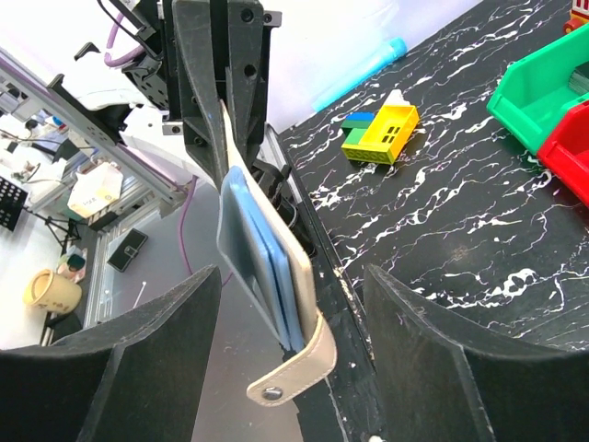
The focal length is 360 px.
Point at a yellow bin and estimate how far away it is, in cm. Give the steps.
Location: (51, 292)
Edge pixels: (30, 283), (76, 306)
Size in pixels = √((76 − 30)² + (306 − 283)²) = 51 px
Actual size ≈ 32.2 cm
Distance = focal length × actual size ÷ size in pixels = 360 × 32.2 ÷ 51 = 227.3 cm
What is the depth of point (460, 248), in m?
0.479
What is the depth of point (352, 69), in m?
0.806
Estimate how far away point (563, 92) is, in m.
0.523
